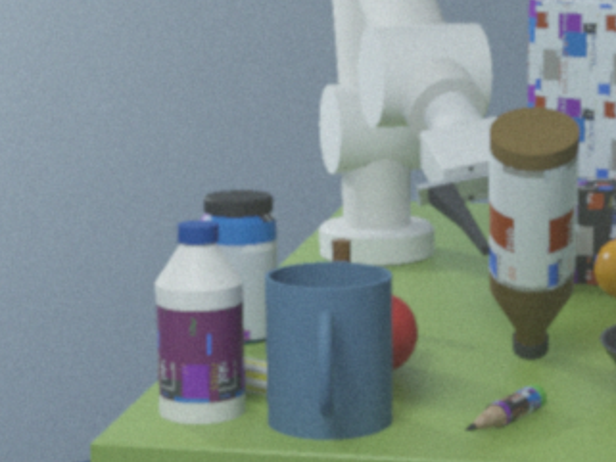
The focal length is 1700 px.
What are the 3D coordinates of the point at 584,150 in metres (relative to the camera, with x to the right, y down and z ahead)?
(0.285, -0.083, 1.756)

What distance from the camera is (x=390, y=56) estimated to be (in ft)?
4.987

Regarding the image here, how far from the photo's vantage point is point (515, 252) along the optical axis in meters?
1.317

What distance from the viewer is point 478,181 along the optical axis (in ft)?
4.654

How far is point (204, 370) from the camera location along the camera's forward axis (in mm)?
1234

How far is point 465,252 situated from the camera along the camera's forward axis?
1840 millimetres

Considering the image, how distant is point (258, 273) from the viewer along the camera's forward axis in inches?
57.06

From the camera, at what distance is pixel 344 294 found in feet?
3.874

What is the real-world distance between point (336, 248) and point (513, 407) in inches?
13.43

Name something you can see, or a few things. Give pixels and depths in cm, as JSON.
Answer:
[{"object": "bottle", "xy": [532, 221], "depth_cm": 129.5}]

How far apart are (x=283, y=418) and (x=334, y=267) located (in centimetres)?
12.6

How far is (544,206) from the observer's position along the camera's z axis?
1287 millimetres

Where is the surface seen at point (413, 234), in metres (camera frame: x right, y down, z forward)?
(0.110, 0.004, 1.772)
